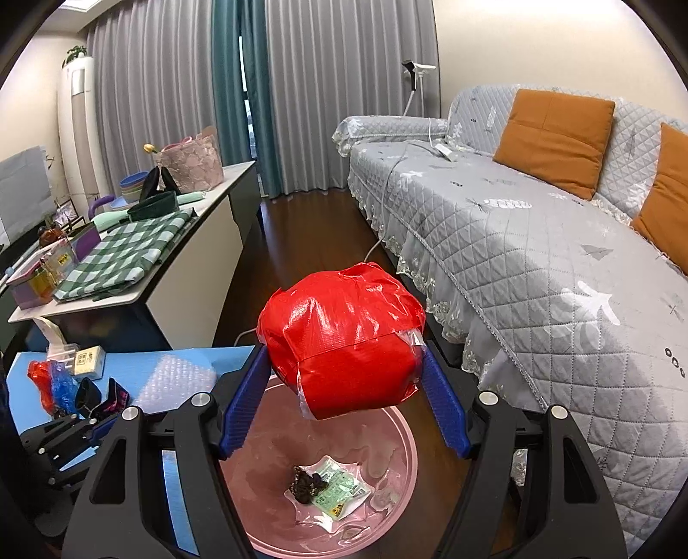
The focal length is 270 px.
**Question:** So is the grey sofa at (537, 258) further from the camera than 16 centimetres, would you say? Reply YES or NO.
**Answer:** YES

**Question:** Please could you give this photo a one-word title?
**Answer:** Tidying

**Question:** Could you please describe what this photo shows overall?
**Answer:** A gripper holds a shiny red wrapped bundle in an indoor room. The room has a dark wooden floor, grey and teal curtains, a sofa on the right and a cluttered desk on the left.

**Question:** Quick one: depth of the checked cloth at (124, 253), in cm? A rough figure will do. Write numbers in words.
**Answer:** Thirty-six centimetres

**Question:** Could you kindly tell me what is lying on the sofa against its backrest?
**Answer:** Two orange-brown cushions

